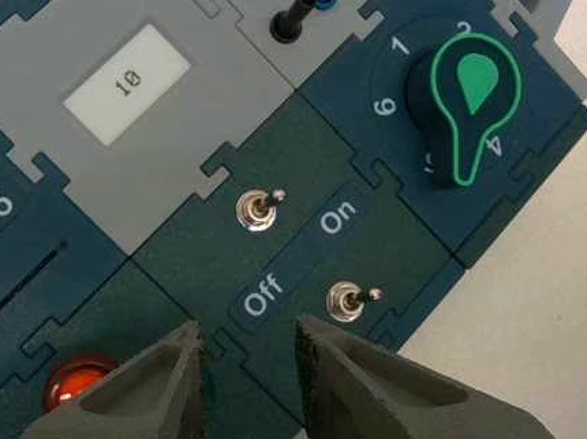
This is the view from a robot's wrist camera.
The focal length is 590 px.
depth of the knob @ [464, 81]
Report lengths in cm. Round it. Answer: 24 cm or so.
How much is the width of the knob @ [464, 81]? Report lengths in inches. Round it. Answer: Roughly 2 in.
